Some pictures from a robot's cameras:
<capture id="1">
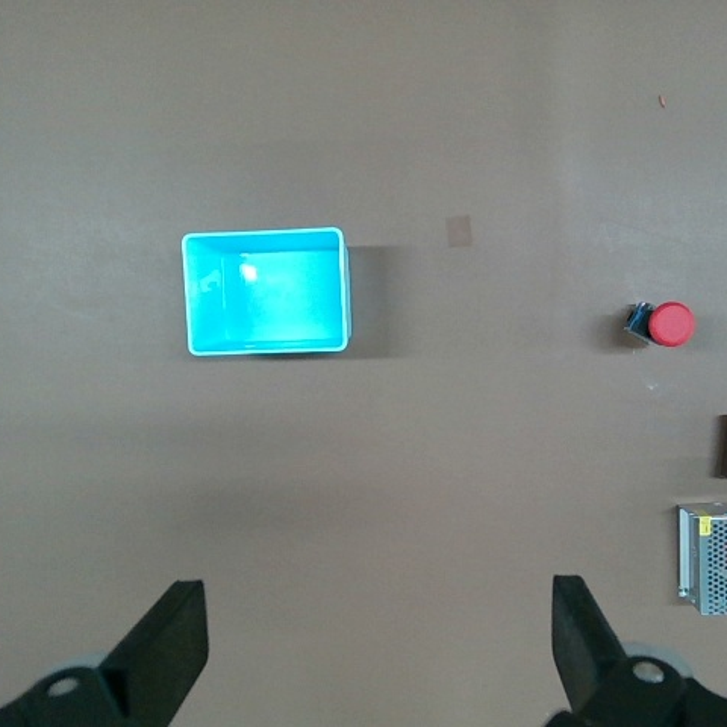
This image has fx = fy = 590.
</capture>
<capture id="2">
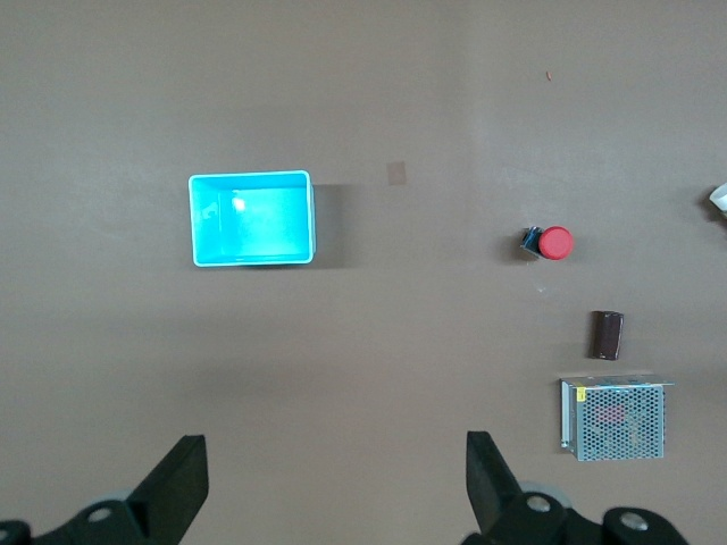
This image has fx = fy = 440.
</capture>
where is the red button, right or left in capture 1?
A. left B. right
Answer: B
